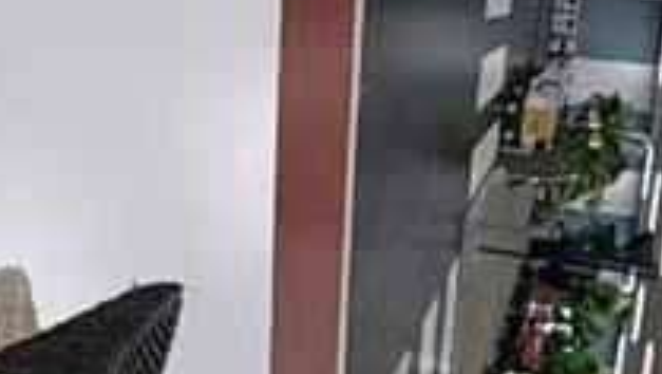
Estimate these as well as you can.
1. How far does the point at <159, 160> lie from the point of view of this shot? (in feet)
The photo places the point at <159, 160> at a depth of 1.5 feet.
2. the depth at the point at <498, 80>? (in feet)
The camera sees the point at <498, 80> at a depth of 26.2 feet.
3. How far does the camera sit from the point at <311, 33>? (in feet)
Seen from the camera, the point at <311, 33> lies at a depth of 9.1 feet.
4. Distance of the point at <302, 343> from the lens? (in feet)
The point at <302, 343> lies at roughly 10.4 feet from the camera.
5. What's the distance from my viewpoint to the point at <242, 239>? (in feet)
The range from the camera to the point at <242, 239> is 1.8 feet.
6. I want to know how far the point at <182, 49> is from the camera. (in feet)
Looking through the camera, the point at <182, 49> is about 1.5 feet away.
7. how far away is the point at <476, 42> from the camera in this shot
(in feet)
The distance between the camera and the point at <476, 42> comes out to 20.2 feet.
